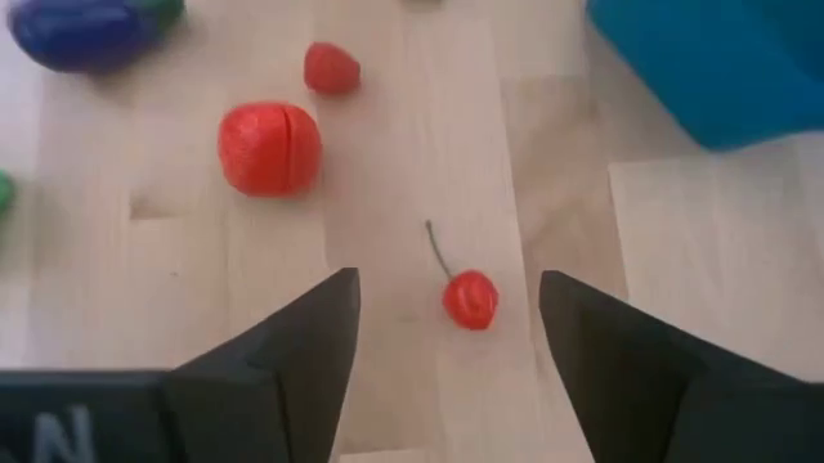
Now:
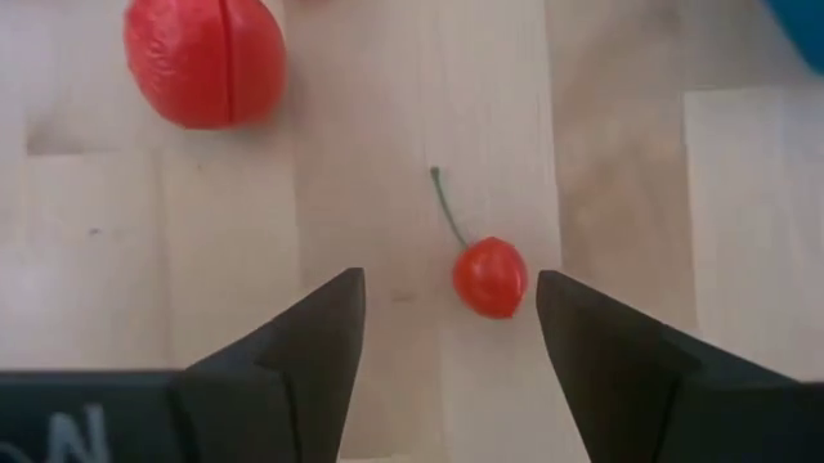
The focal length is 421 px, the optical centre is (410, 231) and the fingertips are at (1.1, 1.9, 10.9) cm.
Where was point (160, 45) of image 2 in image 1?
[244, 143]
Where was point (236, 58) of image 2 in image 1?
[292, 149]
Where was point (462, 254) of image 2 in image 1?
[449, 282]
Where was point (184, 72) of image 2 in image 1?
[258, 159]
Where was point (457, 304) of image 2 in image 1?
[447, 322]
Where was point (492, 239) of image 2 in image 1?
[471, 270]
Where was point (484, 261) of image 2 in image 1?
[466, 287]
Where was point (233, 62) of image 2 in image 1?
[291, 152]
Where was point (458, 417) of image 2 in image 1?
[452, 415]
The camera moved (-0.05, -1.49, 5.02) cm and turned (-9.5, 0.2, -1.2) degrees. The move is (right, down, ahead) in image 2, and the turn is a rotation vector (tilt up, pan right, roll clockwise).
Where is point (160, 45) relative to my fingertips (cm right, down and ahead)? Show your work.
Same point in image 1: (244, 143)
Lens distortion: small
With the camera's turn undone = (244, 143) rotated by (9.5, -0.2, 1.2) degrees = (236, 63)
Disparity in x = 236 − 160 = 76 px
Pixels from centre = 236 − 410 = -174 px
Depth = (focal length × move right − pixels from centre × move ahead) ÷ disparity = (421 × (-0.05) − (-174) × 5.02) ÷ 76 = (-21.05 − (-873.48)) ÷ 76 = 852.43 ÷ 76 = 11.2 cm
Right of the camera = (x − centre x) × depth ÷ focal length = (160 − 410) × 11.2 ÷ 421 = -6.7 cm
Down from the camera = (y − centre y) × depth ÷ focal length = (45 − 231) × 11.2 ÷ 421 = -4.9 cm
Offset = (right, down, depth) − fingertips = (-6.7, -4.9, 11.2) − (1.1, 1.9, 10.9) = (-7.8, -6.8, 0.3) cm
Would the fingertips close on that exact spot? no
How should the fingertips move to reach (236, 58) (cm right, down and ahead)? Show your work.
Same point in image 1: (292, 149)
Lens distortion: small
With the camera's turn undone = (292, 149) rotated by (9.5, -0.2, 1.2) degrees = (287, 71)
Disparity in x = 287 − 236 = 51 px
Pixels from centre = 287 − 410 = -123 px
Depth = (focal length × move right − pixels from centre × move ahead) ÷ disparity = (421 × (-0.05) − (-123) × 5.02) ÷ 51 = (-21.05 − (-617.46)) ÷ 51 = 596.41 ÷ 51 = 11.7 cm
Right of the camera = (x − centre x) × depth ÷ focal length = (236 − 410) × 11.7 ÷ 421 = -4.8 cm
Down from the camera = (y − centre y) × depth ÷ focal length = (58 − 231) × 11.7 ÷ 421 = -4.8 cm
Offset = (right, down, depth) − fingertips = (-4.8, -4.8, 11.7) − (1.1, 1.9, 10.9) = (-5.9, -6.7, 0.8) cm
Would the fingertips close on that exact spot? no
